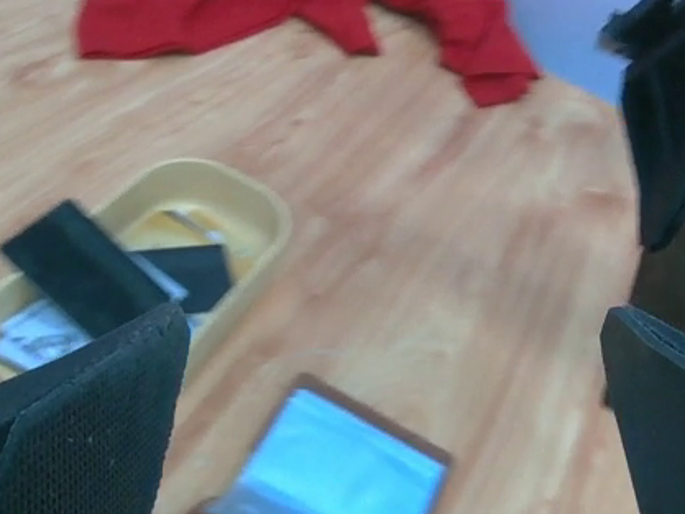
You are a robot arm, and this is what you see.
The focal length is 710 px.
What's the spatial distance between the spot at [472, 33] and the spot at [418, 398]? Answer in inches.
16.4 inches.
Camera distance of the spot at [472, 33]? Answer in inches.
27.6 inches.
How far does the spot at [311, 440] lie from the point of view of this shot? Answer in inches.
15.7 inches.
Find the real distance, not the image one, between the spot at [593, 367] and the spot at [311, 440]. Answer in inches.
8.3 inches.
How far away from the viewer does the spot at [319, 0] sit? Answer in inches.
27.6 inches.
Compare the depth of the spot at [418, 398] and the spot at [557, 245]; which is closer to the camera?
The spot at [418, 398].
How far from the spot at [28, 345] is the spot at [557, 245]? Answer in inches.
14.9 inches.
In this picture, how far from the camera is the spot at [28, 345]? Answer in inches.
15.6 inches.
